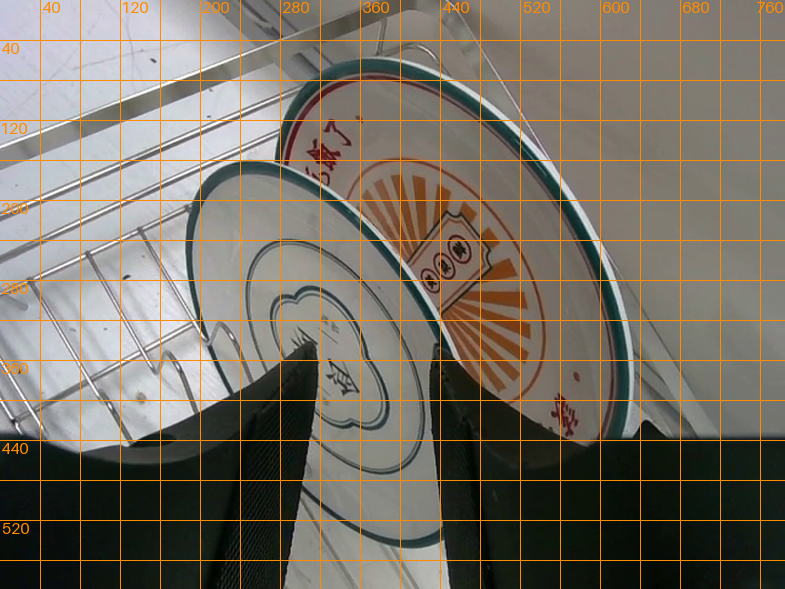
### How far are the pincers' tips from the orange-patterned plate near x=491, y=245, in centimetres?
5.7 cm.

